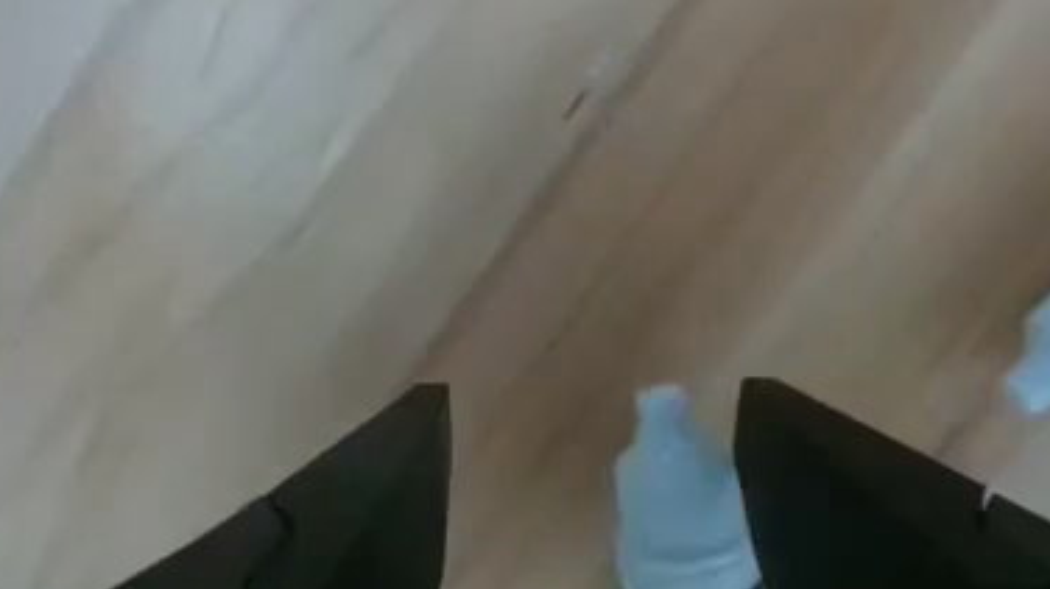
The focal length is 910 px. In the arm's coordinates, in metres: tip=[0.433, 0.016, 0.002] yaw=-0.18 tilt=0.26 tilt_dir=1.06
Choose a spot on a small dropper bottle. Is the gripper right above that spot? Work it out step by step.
Small dropper bottle: pixel (685, 587)
Going straight down, the gripper lands at: (588, 391)
Gap right in the image ≈ 0.010 m
Gap up in the image ≈ -0.021 m
Image right, in the arm's axes = (cos(yaw), sin(yaw)) = (cos(-0.18), sin(-0.18)) = (0.984, -0.179)
Image up, in the arm's axes = (-sin(yaw), cos(yaw)) = (0.179, 0.984)
Move = gap right * image right + gap up * image up = 0.010 * (0.984, -0.179) + (-0.021) * (0.179, 0.984) = (0.006, -0.022) m
Target = tip + move = (0.433, 0.016) + (0.006, -0.022) = (0.439, -0.006) m
Distance to move = sqrt(0.006^2 + (-0.022)^2) = 0.023 m
Lined up (within 0.02 m)? 0.023 >= 0.02, so no
